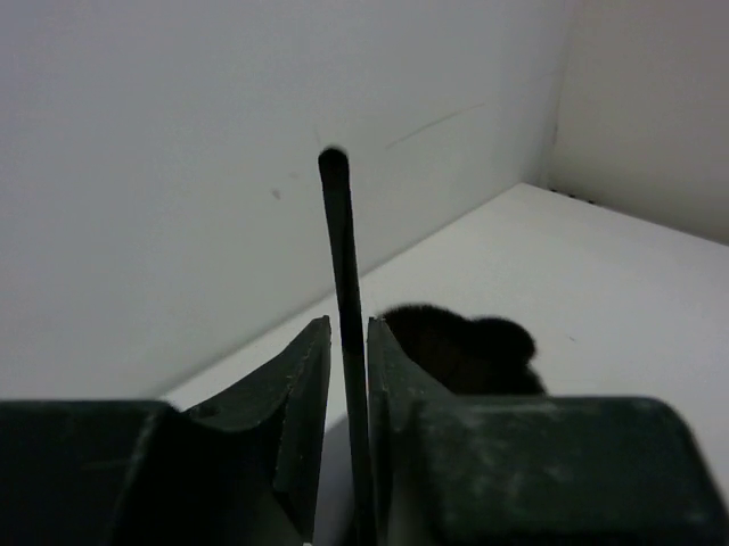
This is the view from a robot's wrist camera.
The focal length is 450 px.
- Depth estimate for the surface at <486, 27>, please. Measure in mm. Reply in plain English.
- From the lens, the surface at <486, 27> is about 486 mm away.
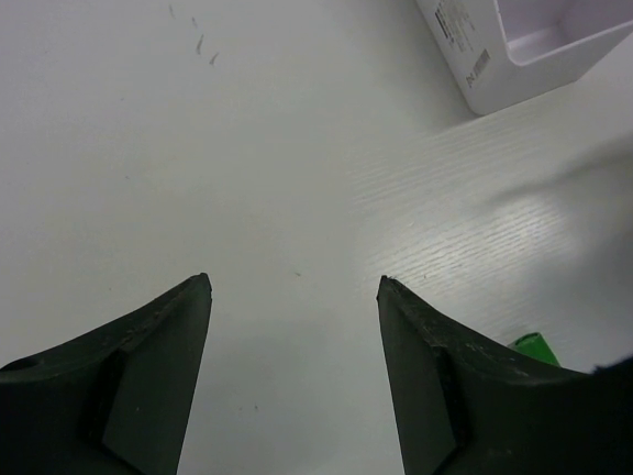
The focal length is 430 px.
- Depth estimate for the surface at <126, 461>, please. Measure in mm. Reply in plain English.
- From the lens, the surface at <126, 461> is about 85 mm away.
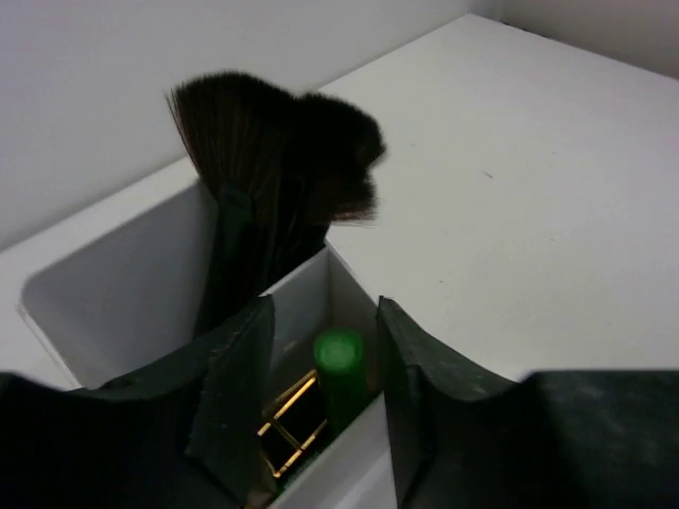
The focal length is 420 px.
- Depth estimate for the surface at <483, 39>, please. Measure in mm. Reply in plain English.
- From the lens, the surface at <483, 39> is about 516 mm away.
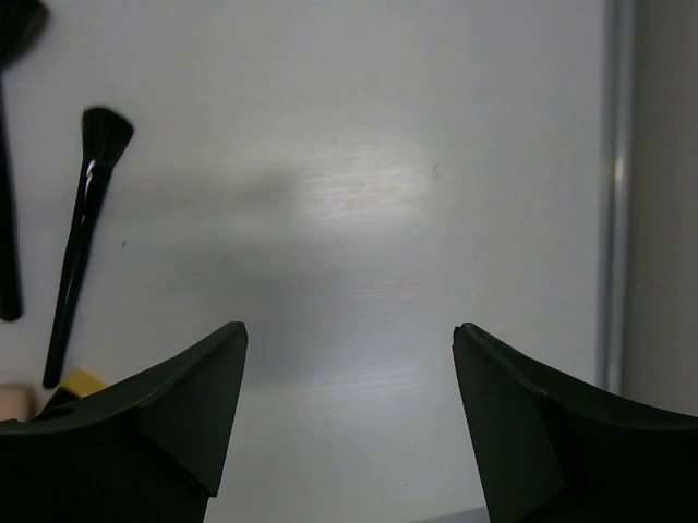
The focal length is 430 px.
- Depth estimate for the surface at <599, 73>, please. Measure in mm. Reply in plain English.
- From the lens, the surface at <599, 73> is about 298 mm away.
